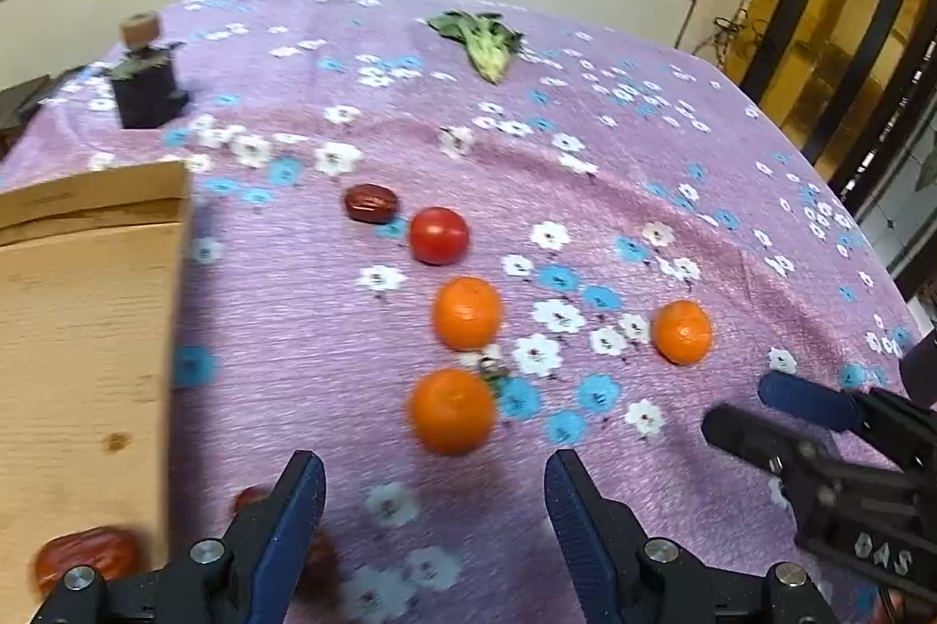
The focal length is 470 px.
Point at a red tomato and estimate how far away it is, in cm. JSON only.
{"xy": [438, 234], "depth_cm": 22.6}
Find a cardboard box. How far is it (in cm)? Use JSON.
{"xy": [41, 327], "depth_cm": 17.7}
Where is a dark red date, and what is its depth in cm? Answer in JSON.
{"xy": [372, 204], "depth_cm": 24.3}
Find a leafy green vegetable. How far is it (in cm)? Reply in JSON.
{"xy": [480, 41], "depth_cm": 40.2}
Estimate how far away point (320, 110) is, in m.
0.29
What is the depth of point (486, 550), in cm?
16.3
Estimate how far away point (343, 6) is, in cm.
48.6
